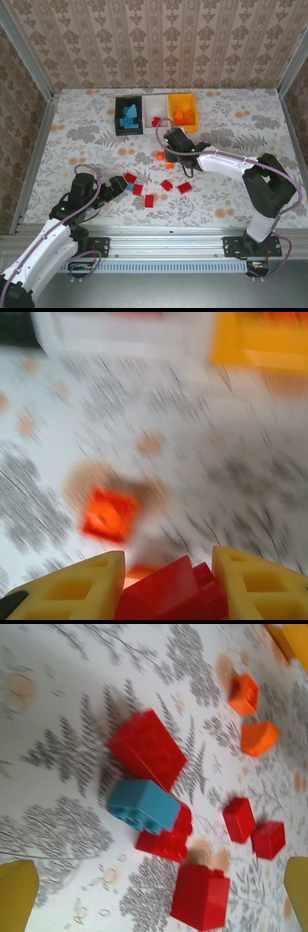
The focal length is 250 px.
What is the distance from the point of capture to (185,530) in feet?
0.555

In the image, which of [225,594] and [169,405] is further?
[169,405]

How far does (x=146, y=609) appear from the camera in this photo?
0.073 m

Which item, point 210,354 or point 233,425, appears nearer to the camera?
point 210,354

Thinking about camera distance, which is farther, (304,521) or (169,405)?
(169,405)

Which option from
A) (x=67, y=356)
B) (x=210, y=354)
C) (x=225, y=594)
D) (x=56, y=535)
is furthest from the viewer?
(x=67, y=356)

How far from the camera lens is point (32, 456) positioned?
7.82 inches

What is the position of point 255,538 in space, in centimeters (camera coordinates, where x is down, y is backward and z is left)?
(4.7, -16.2, -6.7)

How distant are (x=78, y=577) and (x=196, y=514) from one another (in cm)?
11.2

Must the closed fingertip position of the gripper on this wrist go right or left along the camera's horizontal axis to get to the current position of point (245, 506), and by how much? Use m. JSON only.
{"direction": "right", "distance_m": 0.057}

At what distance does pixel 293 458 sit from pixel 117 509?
0.125 m

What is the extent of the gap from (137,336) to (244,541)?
0.501 ft

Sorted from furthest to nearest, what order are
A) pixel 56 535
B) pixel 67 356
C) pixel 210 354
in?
pixel 67 356, pixel 56 535, pixel 210 354

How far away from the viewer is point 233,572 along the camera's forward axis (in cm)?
7.0

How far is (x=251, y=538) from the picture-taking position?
16.2 centimetres

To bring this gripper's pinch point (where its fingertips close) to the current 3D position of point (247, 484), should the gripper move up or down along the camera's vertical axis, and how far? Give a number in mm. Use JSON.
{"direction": "up", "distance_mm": 22}

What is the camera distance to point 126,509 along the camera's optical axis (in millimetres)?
160

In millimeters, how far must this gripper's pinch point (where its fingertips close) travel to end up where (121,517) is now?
72

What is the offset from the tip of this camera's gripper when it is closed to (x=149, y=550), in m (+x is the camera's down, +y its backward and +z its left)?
(0.021, -0.076, 0.007)

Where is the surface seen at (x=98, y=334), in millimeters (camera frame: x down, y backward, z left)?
(-89, -170, 38)

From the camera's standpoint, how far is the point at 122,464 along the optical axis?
0.186m

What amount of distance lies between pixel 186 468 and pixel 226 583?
11.7 cm

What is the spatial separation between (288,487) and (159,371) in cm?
13.0

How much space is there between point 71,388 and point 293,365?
0.540 feet

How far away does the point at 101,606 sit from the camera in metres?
0.062

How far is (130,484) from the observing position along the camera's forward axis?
182 mm

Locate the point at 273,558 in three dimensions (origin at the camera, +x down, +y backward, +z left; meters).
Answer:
(0.060, -0.157, -0.077)
